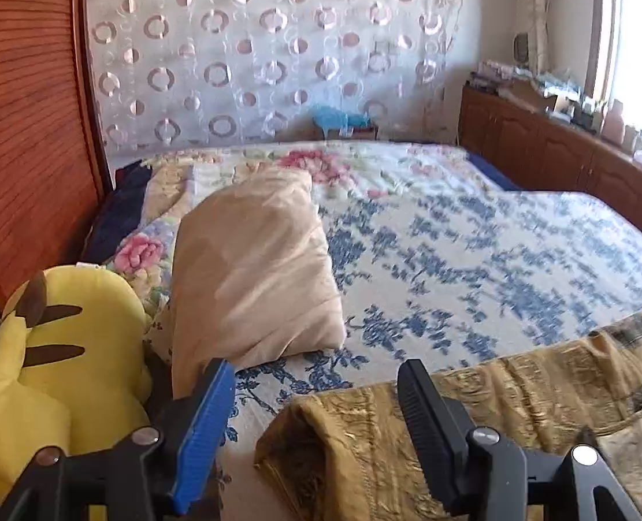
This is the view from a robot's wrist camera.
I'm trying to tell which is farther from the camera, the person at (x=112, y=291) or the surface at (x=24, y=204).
Not visible.
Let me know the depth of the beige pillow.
28.2cm.
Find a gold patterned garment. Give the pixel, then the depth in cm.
(x=523, y=412), 18.7cm
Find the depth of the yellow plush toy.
30.4cm.
